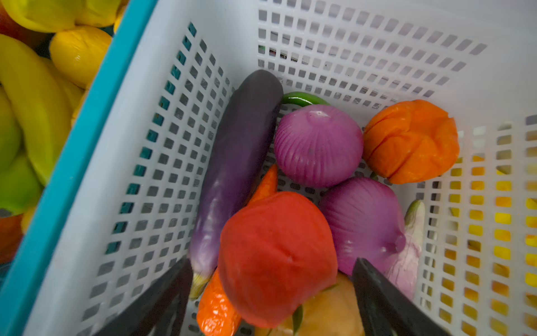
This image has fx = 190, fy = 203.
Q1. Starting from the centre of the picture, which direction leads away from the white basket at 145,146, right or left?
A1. right

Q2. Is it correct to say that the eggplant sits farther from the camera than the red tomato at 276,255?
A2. yes

